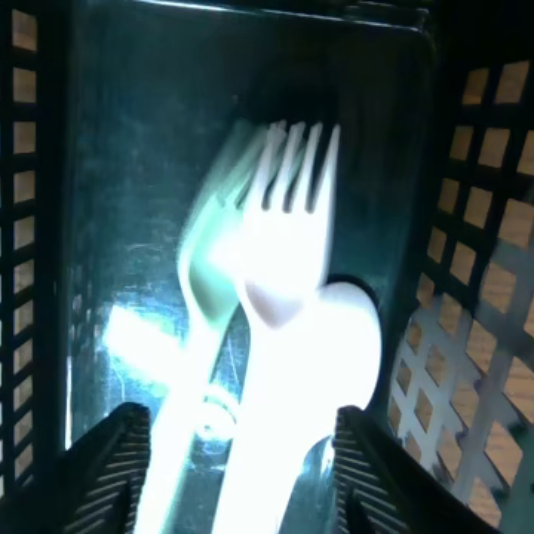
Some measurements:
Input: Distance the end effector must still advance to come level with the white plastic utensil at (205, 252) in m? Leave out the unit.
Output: 0.052
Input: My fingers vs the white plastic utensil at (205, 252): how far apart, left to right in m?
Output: left by 0.010
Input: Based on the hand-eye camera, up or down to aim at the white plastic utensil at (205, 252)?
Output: up
